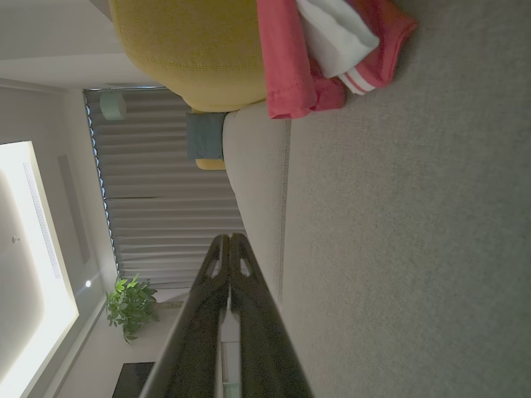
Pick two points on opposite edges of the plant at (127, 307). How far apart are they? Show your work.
Real size ≈ 66.2 cm
Opposite edges: (110, 322), (150, 288)
Size in the image = √((150 - 110)² + (322 - 288)²) = 52 px
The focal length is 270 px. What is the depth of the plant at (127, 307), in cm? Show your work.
Distance = focal length · real size / size in the image = 270 · 66.2 / 52 = 343.7 cm
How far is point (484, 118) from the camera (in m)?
0.111
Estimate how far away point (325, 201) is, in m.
0.258
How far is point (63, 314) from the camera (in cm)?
348.5
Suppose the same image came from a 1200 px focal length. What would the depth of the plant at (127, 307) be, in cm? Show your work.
Distance = focal length · real size / size in the image = 1200 · 66.2 / 52 = 1527.7 cm
